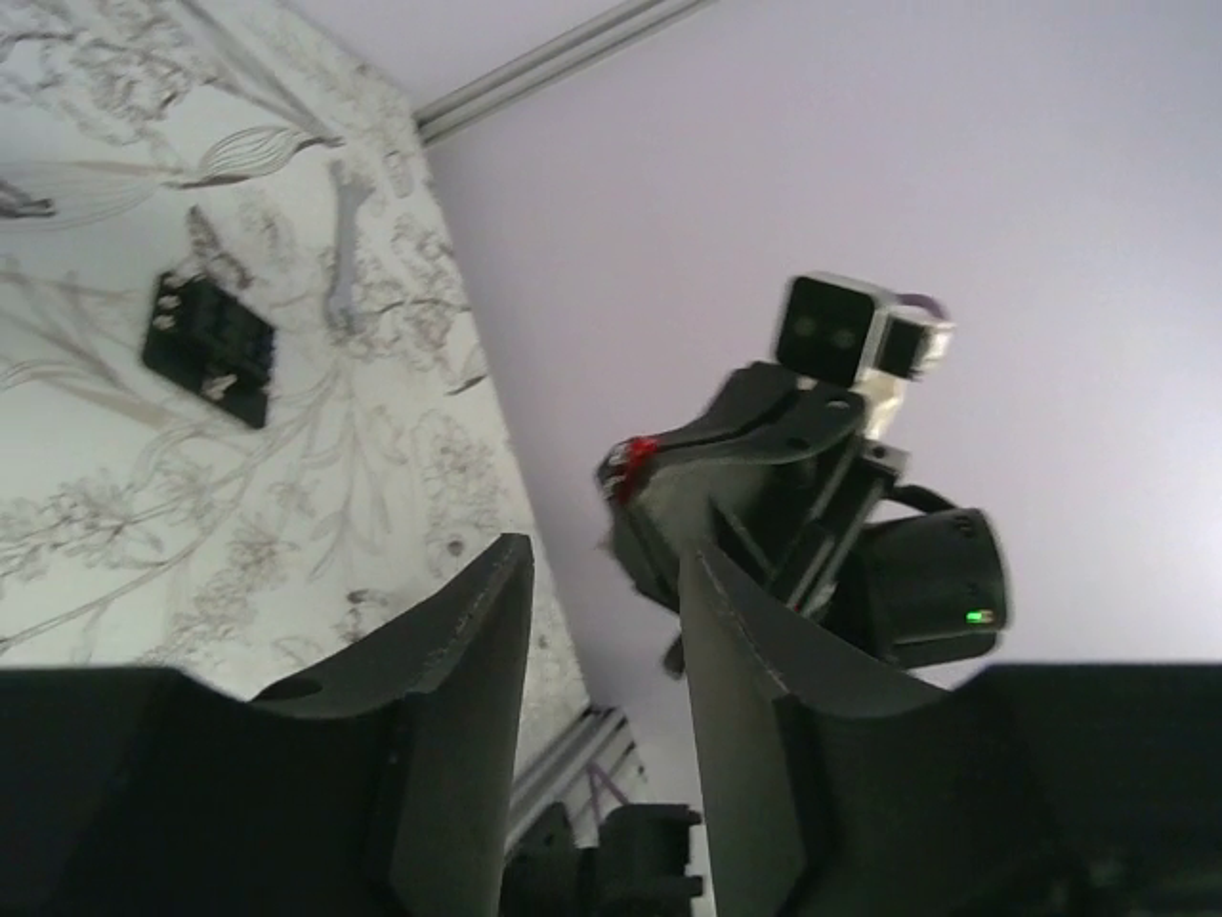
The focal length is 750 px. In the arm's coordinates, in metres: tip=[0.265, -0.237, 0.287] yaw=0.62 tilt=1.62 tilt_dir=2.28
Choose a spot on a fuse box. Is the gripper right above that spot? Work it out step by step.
Fuse box: pixel (210, 344)
Going straight down, the gripper lands: left of the picture
Error right in the picture ≈ 0.021 m
Error up in the picture ≈ 0.259 m
Picture right, in the arm's axes = (cos(yaw), sin(yaw)) = (cos(0.62), sin(0.62)) = (0.814, 0.581)
Picture up, in the arm's axes = (-sin(yaw), cos(yaw)) = (-0.581, 0.814)
Move = error right × picture right + error up × picture up = 0.021 × (0.814, 0.581) + 0.259 × (-0.581, 0.814) = (-0.133, 0.223) m
New position = tip + move = (0.265, -0.237) + (-0.133, 0.223) = (0.132, -0.014) m
Distance to move = √((-0.133)² + 0.223²) = 0.260 m
Lined up (within 0.02 m)? 0.260 ≥ 0.02, so no
